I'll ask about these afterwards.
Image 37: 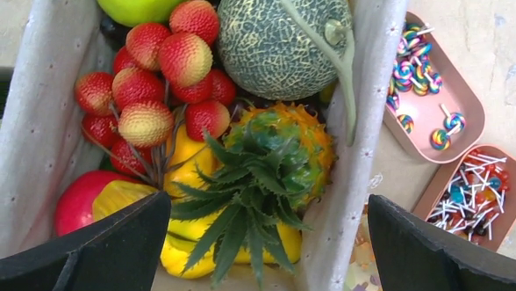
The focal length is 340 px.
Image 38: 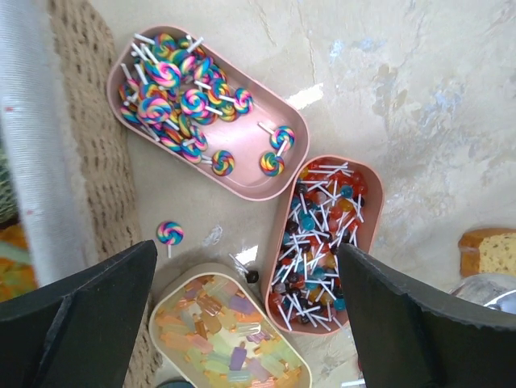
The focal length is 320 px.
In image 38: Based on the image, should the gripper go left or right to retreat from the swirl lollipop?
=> right
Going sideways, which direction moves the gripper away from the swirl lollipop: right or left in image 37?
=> left
